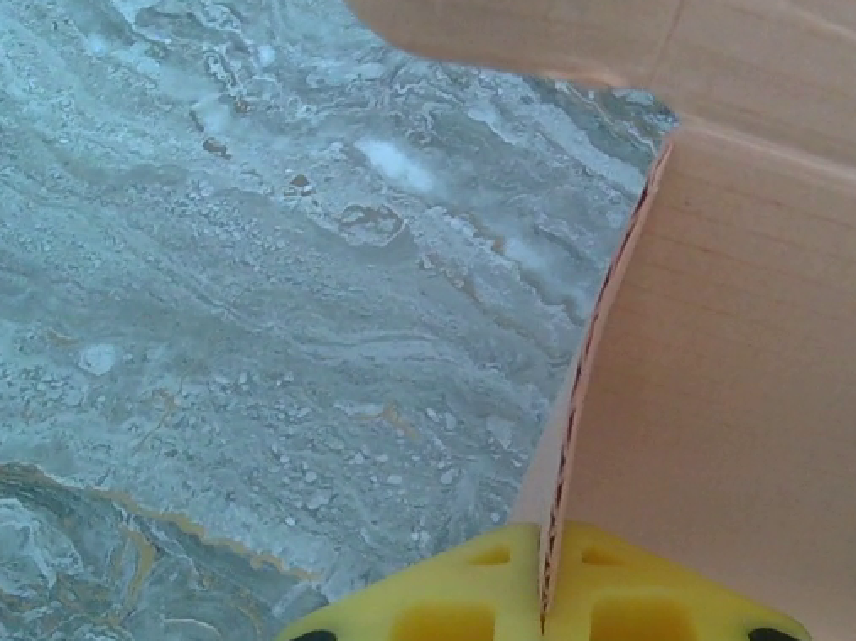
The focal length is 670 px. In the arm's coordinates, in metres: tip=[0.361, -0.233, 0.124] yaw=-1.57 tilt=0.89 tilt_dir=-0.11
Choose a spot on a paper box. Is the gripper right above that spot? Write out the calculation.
Paper box: pixel (824, 417)
Where the gripper would land: (489, 593)
Error right in the picture ~ 0.042 m
Error up in the picture ~ 0.021 m
Picture right, in the arm's axes = (cos(yaw), sin(yaw)) = (cos(-1.57), sin(-1.57)) = (0.001, -1.000)
Picture up, in the arm's axes = (-sin(yaw), cos(yaw)) = (1.000, 0.001)
Move = error right * picture right + error up * picture up = 0.042 * (0.001, -1.000) + 0.021 * (1.000, 0.001) = (0.021, -0.042) m
Target = tip + move = (0.361, -0.233) + (0.021, -0.042) = (0.382, -0.275) m
Length of the move = sqrt(0.021**2 + (-0.042)**2) = 0.047 m
Lined up (within 0.02 m)? 0.047 >= 0.02, so no
